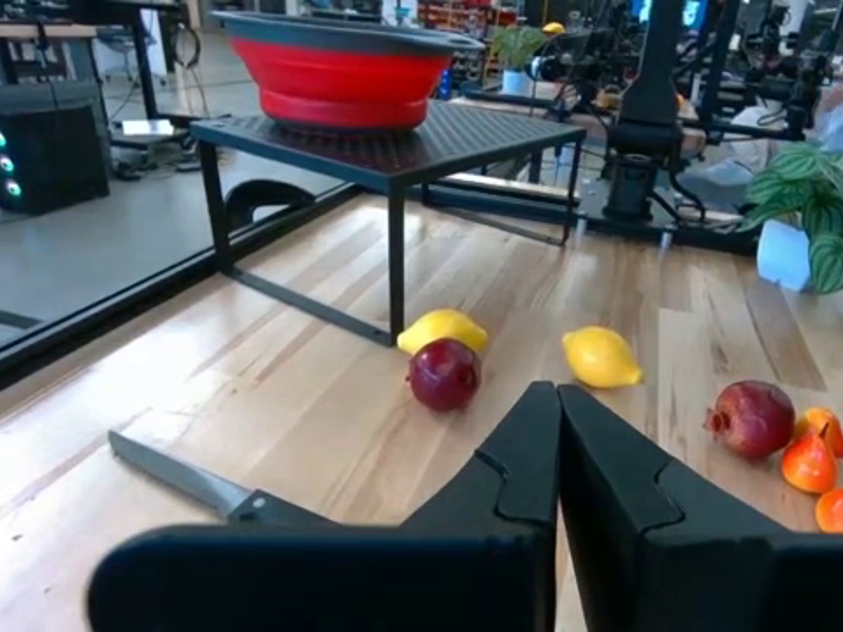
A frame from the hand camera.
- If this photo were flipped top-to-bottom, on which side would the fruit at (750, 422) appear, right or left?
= right
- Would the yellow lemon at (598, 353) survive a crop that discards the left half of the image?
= yes
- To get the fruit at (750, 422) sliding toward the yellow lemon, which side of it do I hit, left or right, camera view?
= right
